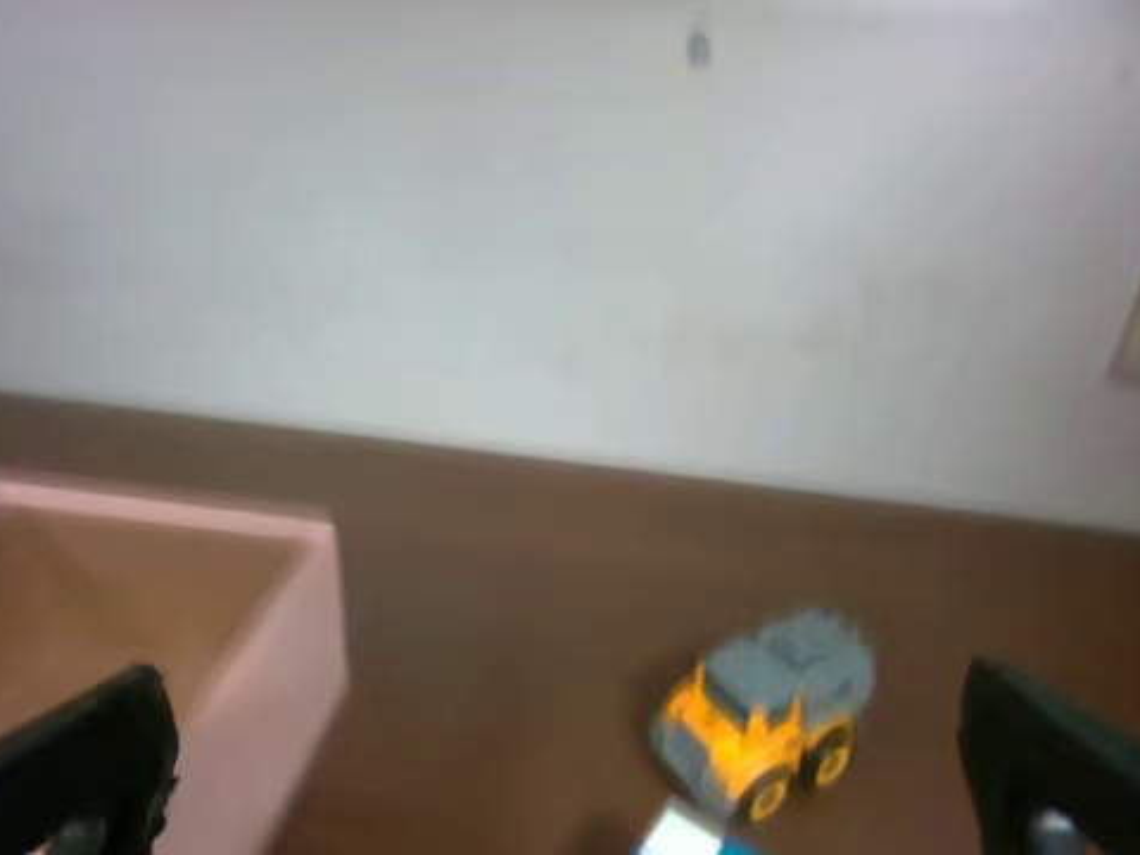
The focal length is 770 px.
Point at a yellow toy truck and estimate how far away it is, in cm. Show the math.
Position in the image: (756, 723)
Opposite edges: (671, 769), (873, 664)
Apparent span = √((873 - 671)² + (769 - 664)²) = 228 px
Physical span ≈ 10.6 cm
Distance from the camera = focal length · physical span / apparent span = 770 · 10.6 / 228 = 35.8 cm
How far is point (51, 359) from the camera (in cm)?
71.1
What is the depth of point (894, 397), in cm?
60.4
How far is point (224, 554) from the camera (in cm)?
39.7
